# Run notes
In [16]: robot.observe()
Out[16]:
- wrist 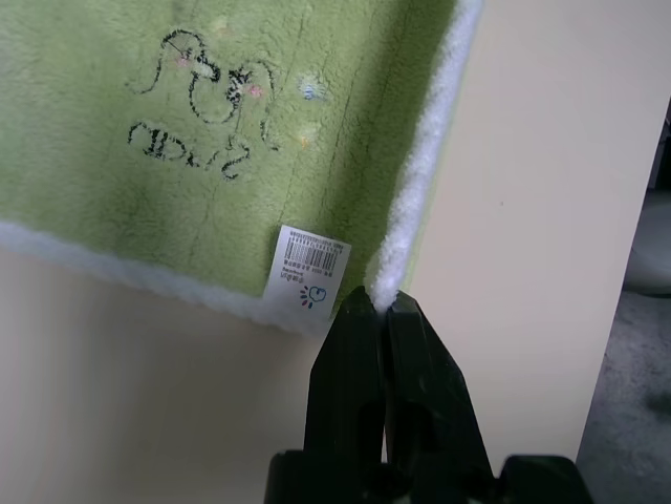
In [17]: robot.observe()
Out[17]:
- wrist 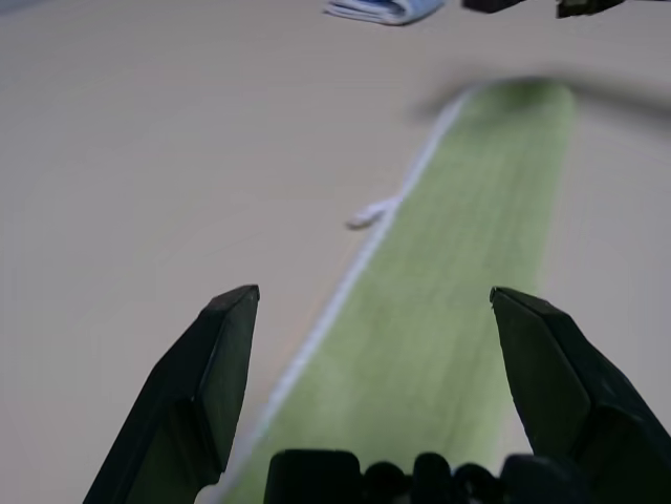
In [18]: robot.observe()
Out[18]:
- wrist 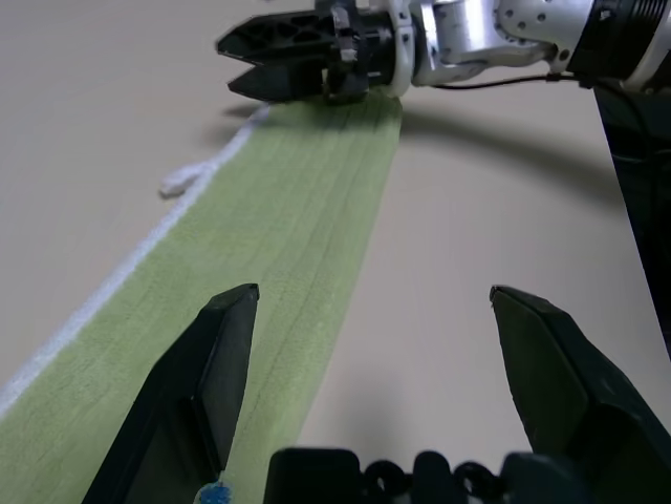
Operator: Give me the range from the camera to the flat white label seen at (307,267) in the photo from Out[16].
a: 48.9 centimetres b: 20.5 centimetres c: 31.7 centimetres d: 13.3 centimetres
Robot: d
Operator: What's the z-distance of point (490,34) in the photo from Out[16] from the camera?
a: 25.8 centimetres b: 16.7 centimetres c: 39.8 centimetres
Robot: b
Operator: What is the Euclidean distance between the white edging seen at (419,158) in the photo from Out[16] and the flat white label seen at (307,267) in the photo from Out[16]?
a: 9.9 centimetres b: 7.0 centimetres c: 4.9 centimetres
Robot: c
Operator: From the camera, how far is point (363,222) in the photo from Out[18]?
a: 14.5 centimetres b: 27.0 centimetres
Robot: b
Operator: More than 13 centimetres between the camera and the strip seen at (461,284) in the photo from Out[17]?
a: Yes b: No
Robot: a
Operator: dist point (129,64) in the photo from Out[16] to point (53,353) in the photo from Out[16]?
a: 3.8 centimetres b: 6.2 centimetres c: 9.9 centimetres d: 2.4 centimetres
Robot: c
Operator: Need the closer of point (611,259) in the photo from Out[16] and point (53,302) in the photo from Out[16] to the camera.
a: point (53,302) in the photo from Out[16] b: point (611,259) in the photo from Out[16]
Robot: a
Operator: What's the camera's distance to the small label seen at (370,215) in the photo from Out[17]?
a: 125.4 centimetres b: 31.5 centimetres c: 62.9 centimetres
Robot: b
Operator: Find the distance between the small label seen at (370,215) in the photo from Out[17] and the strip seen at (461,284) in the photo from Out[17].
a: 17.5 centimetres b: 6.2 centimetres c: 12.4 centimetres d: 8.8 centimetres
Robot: d
